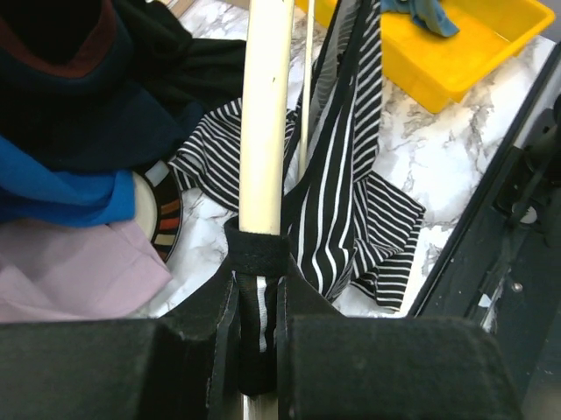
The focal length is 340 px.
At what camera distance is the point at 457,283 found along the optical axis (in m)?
0.391

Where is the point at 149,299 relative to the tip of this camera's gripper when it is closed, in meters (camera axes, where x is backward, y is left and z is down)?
(-0.191, 0.126, 0.066)

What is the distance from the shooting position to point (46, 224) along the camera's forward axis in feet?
1.242

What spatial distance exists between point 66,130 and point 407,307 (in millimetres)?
413

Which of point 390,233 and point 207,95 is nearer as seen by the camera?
point 390,233

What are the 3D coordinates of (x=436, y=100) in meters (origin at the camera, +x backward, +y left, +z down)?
(-0.464, -0.209, -0.156)

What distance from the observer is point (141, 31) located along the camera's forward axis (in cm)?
35.5

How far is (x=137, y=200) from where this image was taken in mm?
401

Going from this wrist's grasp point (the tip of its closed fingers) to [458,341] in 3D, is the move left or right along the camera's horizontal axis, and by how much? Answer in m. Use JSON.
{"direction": "right", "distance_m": 0.024}

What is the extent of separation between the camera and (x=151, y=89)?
1.373 ft

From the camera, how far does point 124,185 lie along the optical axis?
38.8cm

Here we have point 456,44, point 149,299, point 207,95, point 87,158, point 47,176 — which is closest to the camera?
point 47,176

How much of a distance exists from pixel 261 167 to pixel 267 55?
0.029m

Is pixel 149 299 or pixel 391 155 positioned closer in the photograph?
pixel 149 299

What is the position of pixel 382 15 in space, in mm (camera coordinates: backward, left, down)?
(-569, -167, -334)

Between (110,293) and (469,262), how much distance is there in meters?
0.398

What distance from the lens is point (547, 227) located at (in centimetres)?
41.8

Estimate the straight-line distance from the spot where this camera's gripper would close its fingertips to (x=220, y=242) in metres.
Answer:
0.258

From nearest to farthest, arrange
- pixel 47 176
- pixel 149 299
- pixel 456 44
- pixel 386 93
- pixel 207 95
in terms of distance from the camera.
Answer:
pixel 47 176 < pixel 149 299 < pixel 207 95 < pixel 386 93 < pixel 456 44

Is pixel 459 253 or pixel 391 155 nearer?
pixel 459 253

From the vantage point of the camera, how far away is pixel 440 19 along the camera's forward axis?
0.536m

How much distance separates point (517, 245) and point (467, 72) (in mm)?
280

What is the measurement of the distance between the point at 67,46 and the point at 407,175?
387 mm

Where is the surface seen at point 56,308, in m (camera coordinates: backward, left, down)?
(-0.319, 0.213, 0.089)

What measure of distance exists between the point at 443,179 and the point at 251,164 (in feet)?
1.365

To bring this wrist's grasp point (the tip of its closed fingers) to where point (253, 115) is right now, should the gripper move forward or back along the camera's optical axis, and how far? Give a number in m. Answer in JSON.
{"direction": "back", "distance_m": 0.059}

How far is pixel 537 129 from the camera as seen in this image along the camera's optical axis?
483 millimetres
